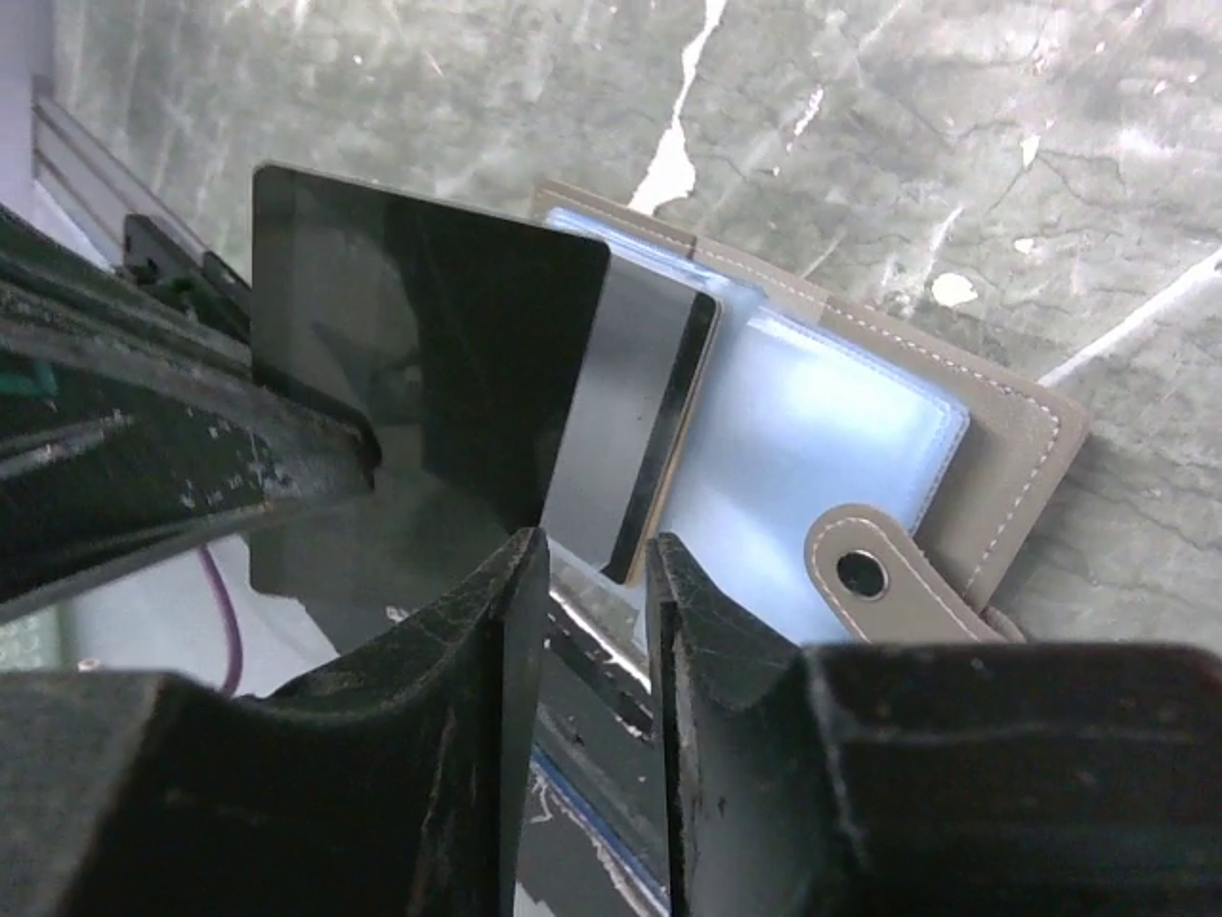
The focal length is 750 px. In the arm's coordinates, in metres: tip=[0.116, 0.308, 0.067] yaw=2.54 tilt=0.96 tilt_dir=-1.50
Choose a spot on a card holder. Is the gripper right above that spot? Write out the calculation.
Card holder: at (1024, 438)
Going straight down, the gripper lands at: (725, 500)
Gap right in the image ~ 0.061 m
Gap up in the image ~ 0.021 m
Image right, in the arm's axes = (cos(yaw), sin(yaw)) = (cos(2.54), sin(2.54)) = (-0.824, 0.566)
Image up, in the arm's axes = (-sin(yaw), cos(yaw)) = (-0.566, -0.824)
Move = gap right * image right + gap up * image up = 0.061 * (-0.824, 0.566) + 0.021 * (-0.566, -0.824) = (-0.062, 0.017) m
Target = tip + move = (0.116, 0.308) + (-0.062, 0.017) = (0.054, 0.325) m
Distance to move = sqrt((-0.062)**2 + 0.017**2) = 0.064 m
Lined up (within 0.02 m)? 0.064 >= 0.02, so no
